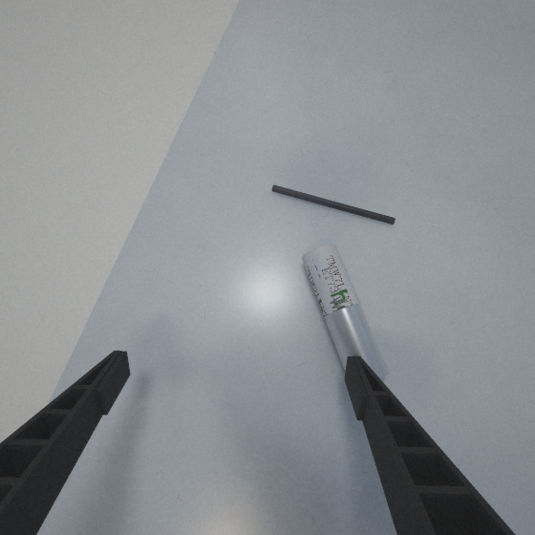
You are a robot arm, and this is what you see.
* **planar TCP move to the battery near (342,308):** 46 mm right and 12 mm up
* **the spot at (283,427) fingertip range:** 47 mm
* **L/R offset from the jaws to the driver bit near (333,204):** 48 mm right
* **gripper tip distance to the spot at (307,142):** 134 mm
* **distance from fingertips to the spot at (488,229):** 151 mm
* **TCP approach offset of the driver bit near (333,204):** 72 mm
